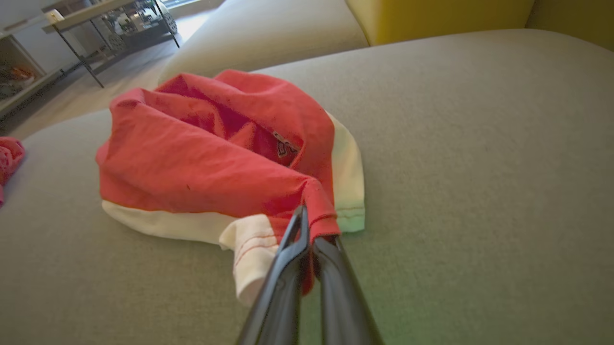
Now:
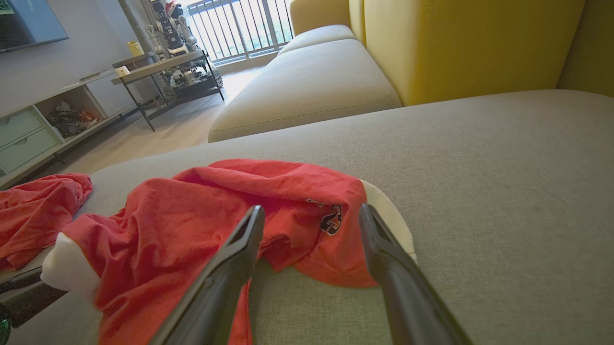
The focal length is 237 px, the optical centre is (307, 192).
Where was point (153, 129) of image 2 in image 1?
[102, 85]
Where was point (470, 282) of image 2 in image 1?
[412, 224]
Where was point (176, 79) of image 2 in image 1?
[122, 25]
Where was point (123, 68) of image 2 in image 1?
[55, 12]
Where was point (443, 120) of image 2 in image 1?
[405, 59]
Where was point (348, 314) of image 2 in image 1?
hidden
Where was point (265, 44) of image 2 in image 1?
out of view
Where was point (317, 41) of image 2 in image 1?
out of view
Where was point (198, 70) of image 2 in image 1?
[147, 13]
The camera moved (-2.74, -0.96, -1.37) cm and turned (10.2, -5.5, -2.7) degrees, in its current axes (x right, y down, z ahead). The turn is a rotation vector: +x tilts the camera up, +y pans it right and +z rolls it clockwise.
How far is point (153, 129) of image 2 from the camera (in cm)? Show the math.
Match in image 1: (102, 85)
Lens distortion: too large to triangulate
Depth ≈ 205.7 cm
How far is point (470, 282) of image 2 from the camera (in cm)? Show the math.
Match in image 1: (412, 224)
Lens distortion: small
With the camera's turn undone = (412, 224) rotated by (-10.2, 5.5, 2.7) degrees = (443, 277)
Parallax in x = 443 − 470 = -27 px
Pixels from centre = 443 − 307 = 136 px
Depth = (focal length × move right − pixels from centre × move ahead) ÷ parallax = (237 × (-2.74) − 136 × (-1.37)) ÷ (-27) = (-649.38 − (-186.32)) ÷ (-27) = -463.06 ÷ (-27) = 17.2 cm
